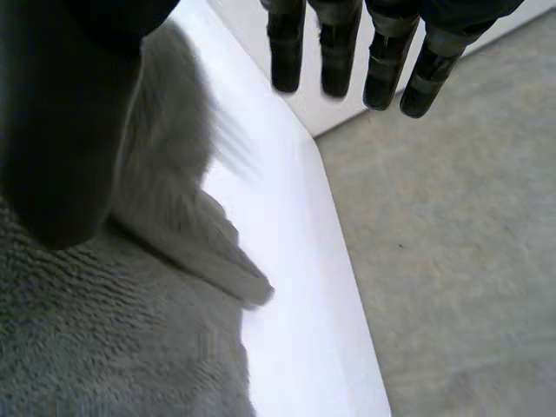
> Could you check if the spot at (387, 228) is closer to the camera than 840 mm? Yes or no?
yes
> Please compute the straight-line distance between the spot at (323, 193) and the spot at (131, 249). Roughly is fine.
542 mm
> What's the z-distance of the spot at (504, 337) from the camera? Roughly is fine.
479 mm
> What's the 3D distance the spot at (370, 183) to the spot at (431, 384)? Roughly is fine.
387 mm
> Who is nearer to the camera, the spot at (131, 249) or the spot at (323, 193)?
the spot at (131, 249)
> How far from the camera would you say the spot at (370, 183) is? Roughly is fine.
729 mm
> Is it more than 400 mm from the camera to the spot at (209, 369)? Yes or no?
no
